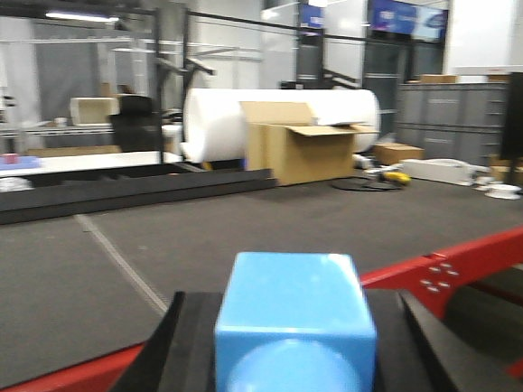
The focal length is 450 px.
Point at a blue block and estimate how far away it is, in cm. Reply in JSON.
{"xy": [294, 289], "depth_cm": 9.6}
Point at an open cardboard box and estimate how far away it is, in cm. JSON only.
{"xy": [298, 149], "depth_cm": 179.4}
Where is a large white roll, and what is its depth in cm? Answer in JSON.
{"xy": [215, 122], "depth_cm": 197.1}
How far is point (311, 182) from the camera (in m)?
1.892
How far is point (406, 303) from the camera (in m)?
0.109
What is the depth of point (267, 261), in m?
0.108
